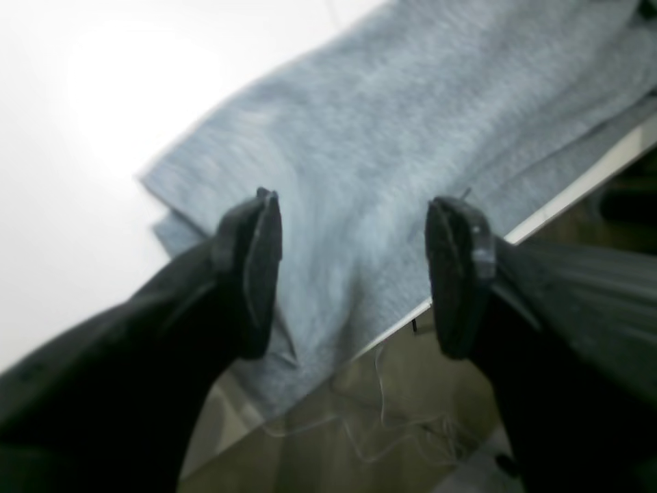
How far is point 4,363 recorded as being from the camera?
19.0 cm

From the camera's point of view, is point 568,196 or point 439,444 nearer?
point 568,196

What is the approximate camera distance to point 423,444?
56.20 inches

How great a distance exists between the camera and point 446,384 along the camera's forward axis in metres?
1.440

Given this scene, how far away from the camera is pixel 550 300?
65 mm

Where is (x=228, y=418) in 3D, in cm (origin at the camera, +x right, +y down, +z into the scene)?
(-6.1, 10.5, 23.1)

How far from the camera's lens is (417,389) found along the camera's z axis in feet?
4.568

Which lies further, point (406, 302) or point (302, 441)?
point (302, 441)

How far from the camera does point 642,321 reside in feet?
1.100

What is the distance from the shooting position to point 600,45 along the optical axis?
30.6 cm

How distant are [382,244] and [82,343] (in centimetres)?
20.9

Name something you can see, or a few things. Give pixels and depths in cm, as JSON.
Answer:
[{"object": "floor", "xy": [378, 410], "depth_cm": 134.0}, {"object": "shirt", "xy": [391, 123], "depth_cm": 24.6}]

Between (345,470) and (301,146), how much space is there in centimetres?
139.2

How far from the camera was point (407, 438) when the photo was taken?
1397mm

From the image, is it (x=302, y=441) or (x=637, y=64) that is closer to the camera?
(x=637, y=64)

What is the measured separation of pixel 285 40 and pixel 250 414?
22.7 cm

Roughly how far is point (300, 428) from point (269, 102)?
1.234 m

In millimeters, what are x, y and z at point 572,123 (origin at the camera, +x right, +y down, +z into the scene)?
(210, -106, 304)
